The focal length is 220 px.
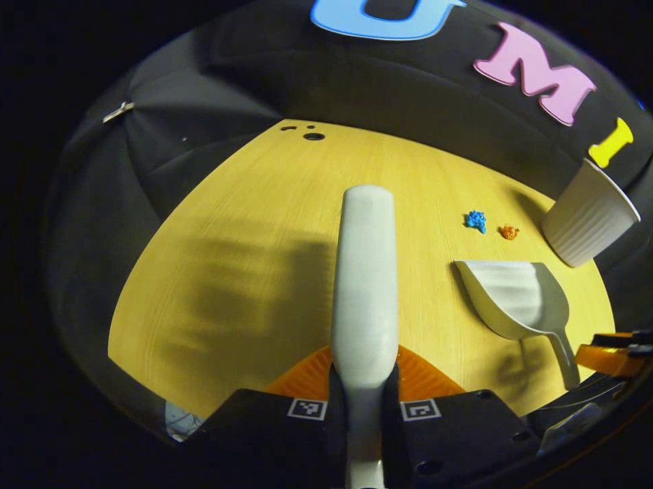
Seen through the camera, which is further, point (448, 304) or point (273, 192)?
point (273, 192)

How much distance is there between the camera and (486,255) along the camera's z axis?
0.944ft

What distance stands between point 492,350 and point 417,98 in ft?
2.001

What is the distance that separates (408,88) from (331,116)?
0.231 m

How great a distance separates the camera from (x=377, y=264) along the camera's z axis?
120mm

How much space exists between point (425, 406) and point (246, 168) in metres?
0.448

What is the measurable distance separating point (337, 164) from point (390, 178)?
0.109 metres

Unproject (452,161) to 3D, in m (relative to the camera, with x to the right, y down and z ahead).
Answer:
(0.337, -0.268, 0.486)

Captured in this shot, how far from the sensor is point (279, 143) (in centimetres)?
45.0

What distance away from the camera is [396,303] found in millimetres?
112

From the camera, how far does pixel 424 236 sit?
30.3cm

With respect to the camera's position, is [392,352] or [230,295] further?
[230,295]

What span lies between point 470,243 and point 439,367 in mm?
230

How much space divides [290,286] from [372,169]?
0.305 m

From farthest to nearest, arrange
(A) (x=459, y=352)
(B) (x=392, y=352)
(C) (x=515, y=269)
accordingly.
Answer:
(C) (x=515, y=269) > (A) (x=459, y=352) > (B) (x=392, y=352)

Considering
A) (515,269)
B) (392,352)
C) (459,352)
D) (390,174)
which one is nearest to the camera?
(392,352)

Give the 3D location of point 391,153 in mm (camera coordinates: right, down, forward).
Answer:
(146, -246, 457)

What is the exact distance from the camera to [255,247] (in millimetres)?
268

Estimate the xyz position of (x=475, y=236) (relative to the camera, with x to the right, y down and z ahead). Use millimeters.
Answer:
(255, -18, 313)

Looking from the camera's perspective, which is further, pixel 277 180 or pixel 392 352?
pixel 277 180

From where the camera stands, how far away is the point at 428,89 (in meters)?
0.351

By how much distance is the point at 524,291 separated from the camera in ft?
0.787

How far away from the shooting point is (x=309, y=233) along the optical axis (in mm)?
288
